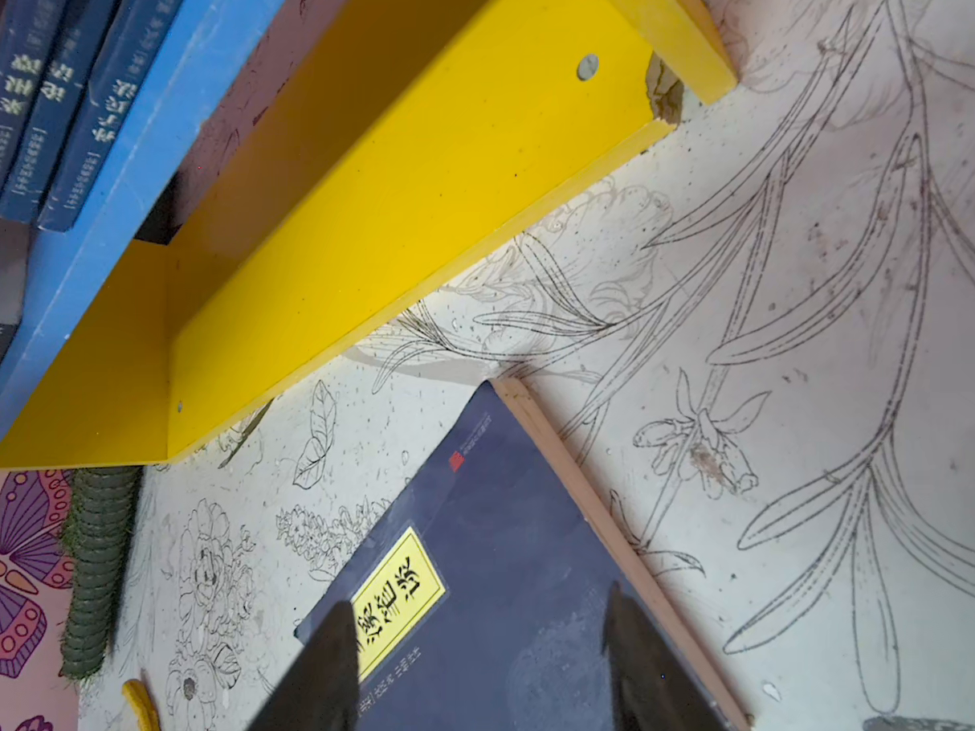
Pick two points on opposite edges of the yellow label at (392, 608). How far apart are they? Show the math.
Real span ≈ 3.0 cm
Edges: (364, 584), (412, 626)
Span in the image = √((412 - 364)² + (626 - 584)²) = 64 px
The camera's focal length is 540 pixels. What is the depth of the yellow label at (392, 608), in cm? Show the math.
Distance from the camera = focal length × real span / span in the image = 540 × 3.0 / 64 = 25.3 cm
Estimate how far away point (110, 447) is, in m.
0.446
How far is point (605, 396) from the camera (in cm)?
20.3
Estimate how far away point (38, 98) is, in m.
0.154
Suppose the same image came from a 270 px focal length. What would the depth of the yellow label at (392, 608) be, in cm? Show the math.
Distance from the camera = focal length × real span / span in the image = 270 × 3.0 / 64 = 12.7 cm
